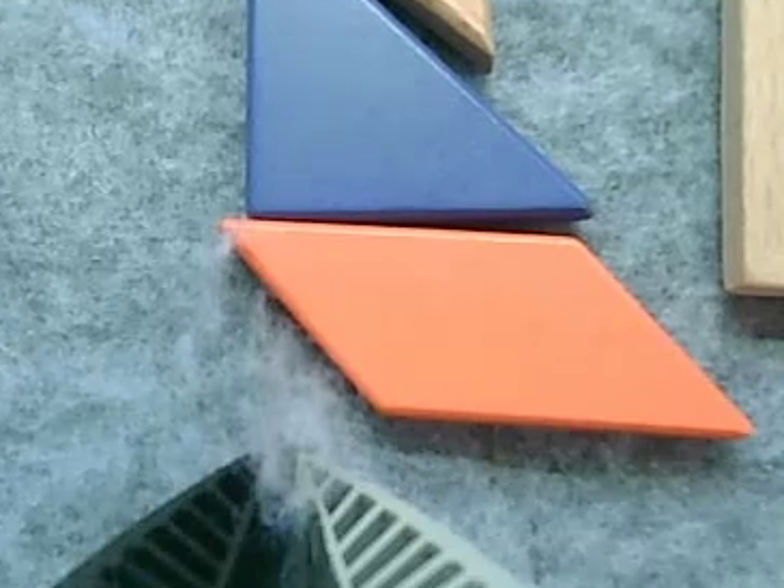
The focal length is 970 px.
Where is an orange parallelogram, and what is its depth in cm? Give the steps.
Location: (447, 322)
Opposite edges: (481, 422), (494, 231)
Size in the image = √((494 - 481)² + (422 - 231)²) = 191 px
True size ≈ 2.5 cm
Depth = focal length × true size / size in the image = 970 × 2.5 / 191 = 12.7 cm
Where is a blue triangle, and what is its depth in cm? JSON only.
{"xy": [368, 129], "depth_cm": 13.0}
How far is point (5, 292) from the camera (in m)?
0.139
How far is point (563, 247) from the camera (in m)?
0.126
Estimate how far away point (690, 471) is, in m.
0.131
